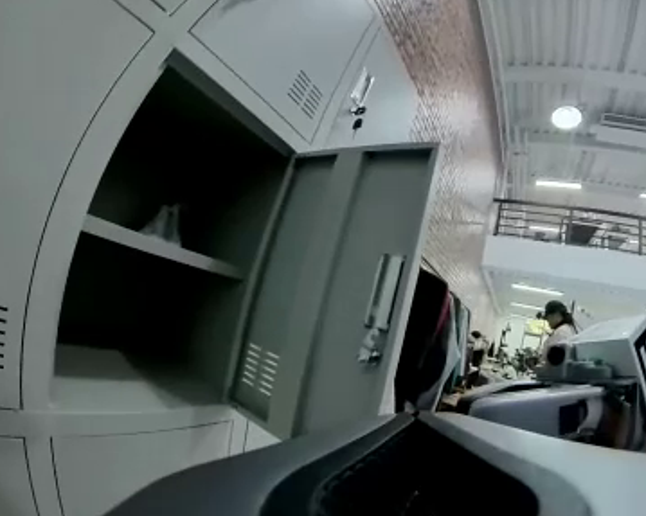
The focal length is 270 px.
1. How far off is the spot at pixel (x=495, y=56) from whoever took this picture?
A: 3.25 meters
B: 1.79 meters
A
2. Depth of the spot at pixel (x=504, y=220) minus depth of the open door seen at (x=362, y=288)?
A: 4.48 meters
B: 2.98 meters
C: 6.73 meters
A
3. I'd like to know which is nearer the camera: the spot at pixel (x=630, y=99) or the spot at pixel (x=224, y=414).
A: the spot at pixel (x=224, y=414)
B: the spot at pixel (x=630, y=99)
A
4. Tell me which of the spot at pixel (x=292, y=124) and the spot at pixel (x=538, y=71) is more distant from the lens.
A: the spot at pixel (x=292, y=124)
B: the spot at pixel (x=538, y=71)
B
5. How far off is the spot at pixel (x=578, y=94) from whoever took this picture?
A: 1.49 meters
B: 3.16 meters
B
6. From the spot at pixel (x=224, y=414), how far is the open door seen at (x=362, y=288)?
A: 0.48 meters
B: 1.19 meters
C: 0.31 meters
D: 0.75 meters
C
